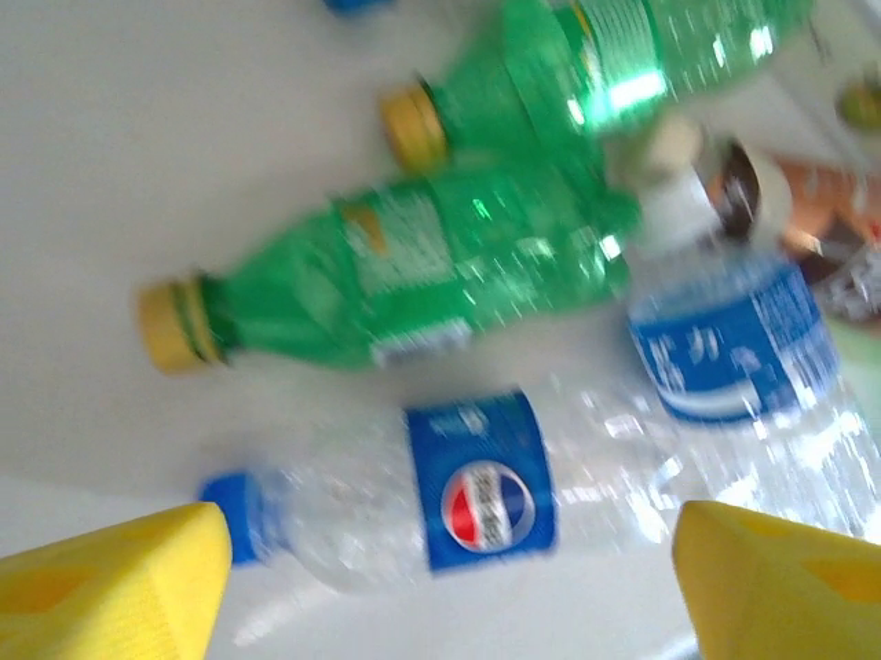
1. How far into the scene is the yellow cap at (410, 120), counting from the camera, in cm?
18.8 cm or so.
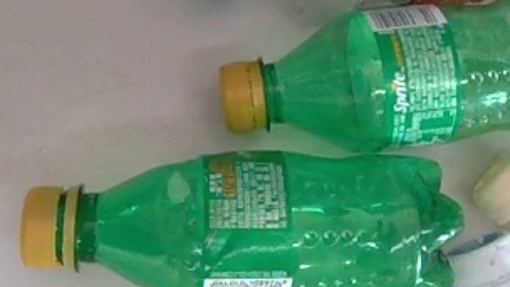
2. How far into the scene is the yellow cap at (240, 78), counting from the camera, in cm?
27.2 cm or so.
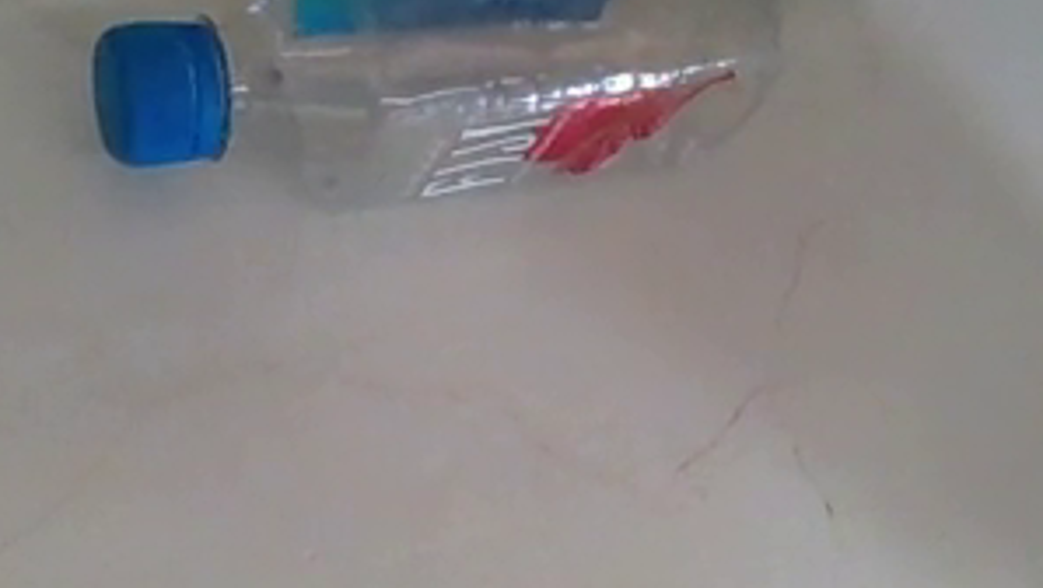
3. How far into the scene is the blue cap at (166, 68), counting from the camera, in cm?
28.2 cm or so.
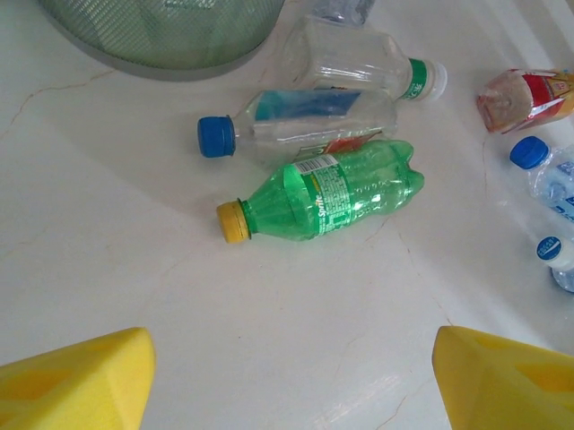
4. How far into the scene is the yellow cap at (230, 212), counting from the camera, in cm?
25.0 cm or so.
